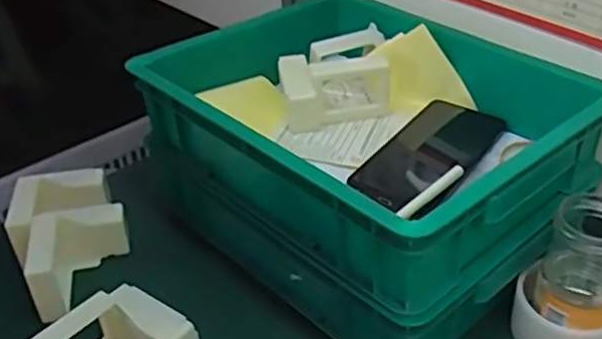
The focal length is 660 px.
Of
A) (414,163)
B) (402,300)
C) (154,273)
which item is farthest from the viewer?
(414,163)

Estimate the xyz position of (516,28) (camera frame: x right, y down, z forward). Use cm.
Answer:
(19.3, -12.7, 57.9)

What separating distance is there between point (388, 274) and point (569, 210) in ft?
0.469

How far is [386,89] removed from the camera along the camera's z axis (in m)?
0.621

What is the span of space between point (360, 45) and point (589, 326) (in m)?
0.368

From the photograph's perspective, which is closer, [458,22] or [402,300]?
[402,300]

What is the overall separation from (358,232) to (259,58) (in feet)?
0.972

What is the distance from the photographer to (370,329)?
463mm

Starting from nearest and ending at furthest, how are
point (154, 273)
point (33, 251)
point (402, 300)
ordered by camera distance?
point (402, 300), point (33, 251), point (154, 273)

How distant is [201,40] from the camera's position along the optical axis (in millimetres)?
631

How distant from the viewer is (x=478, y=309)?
0.505 m

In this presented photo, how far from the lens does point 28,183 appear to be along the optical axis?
0.608 meters

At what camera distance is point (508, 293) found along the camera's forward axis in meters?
0.501

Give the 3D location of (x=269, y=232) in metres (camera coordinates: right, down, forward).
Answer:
(-0.026, 0.052, 0.545)

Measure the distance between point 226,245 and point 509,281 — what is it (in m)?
0.244

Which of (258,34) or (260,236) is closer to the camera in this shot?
(260,236)

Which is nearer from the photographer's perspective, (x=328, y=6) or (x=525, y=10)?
(x=525, y=10)

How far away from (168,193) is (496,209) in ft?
1.044

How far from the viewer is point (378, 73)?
0.617m

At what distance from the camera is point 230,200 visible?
57.3 cm

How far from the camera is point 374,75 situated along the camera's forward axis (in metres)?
0.625

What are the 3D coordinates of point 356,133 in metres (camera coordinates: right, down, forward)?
(0.053, -0.034, 0.621)

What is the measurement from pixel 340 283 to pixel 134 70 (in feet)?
0.860
